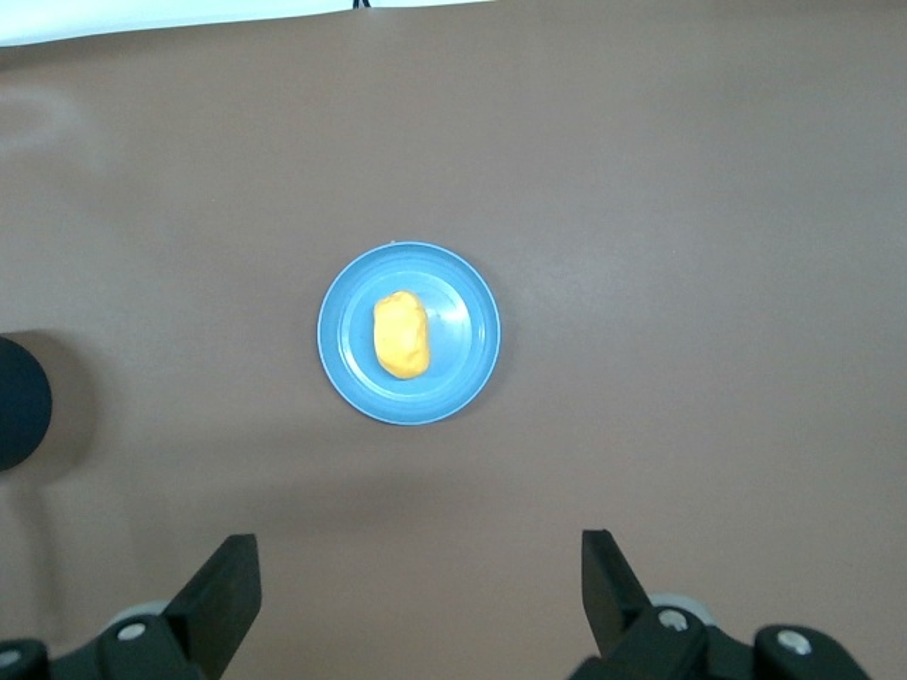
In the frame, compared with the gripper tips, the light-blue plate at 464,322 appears higher.
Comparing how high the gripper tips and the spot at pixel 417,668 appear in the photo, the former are higher.
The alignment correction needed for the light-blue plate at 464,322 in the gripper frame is 2.3 cm right and 3.0 cm up.
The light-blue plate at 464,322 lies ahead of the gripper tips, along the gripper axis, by 44.7 cm.
